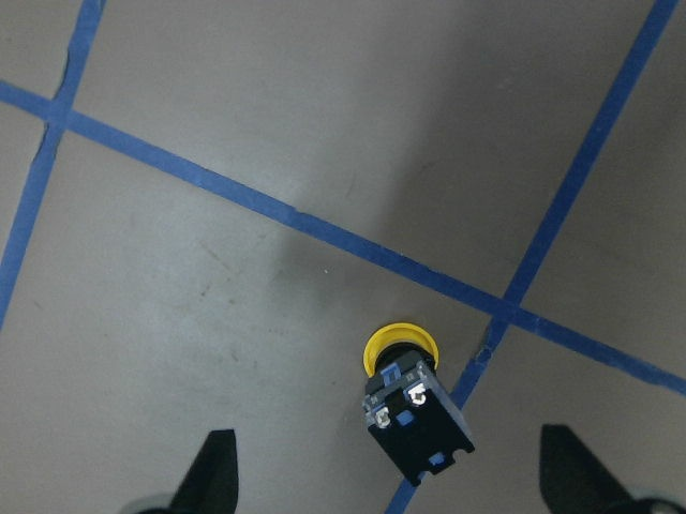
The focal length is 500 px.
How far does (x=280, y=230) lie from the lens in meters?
0.23

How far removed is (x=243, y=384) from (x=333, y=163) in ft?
0.40

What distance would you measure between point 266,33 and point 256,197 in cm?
7.0

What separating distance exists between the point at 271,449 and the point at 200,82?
0.18 meters

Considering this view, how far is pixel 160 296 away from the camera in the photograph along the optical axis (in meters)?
0.24

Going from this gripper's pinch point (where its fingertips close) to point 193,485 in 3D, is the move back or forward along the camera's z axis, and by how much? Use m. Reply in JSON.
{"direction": "back", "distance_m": 0.046}

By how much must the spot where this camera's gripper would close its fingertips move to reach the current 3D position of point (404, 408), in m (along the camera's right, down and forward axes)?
(0.008, -0.005, 0.014)

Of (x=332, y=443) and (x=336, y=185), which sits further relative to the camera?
(x=332, y=443)

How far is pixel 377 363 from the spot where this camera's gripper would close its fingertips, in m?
0.08

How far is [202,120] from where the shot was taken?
8.66 inches

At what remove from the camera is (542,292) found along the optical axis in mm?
241

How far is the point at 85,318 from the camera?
24.3cm

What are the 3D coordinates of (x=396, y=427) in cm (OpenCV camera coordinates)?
(1.7, 6.1, 17.6)

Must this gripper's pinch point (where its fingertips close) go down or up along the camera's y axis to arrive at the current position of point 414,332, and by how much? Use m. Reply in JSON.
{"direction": "up", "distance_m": 0.021}

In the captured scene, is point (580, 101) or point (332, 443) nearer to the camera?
point (580, 101)

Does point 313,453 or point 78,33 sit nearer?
point 78,33

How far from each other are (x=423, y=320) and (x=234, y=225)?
4.03 inches

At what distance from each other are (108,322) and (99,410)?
0.163 feet

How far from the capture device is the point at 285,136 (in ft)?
0.73

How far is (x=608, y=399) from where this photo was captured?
255mm

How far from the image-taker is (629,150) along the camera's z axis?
224 mm

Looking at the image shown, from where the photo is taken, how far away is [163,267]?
0.24 meters

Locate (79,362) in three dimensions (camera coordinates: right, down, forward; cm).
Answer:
(-13.5, 5.4, 24.9)

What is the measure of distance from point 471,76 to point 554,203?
7.0 centimetres

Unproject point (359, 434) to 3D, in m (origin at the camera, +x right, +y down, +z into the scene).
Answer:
(0.006, 0.093, 0.259)
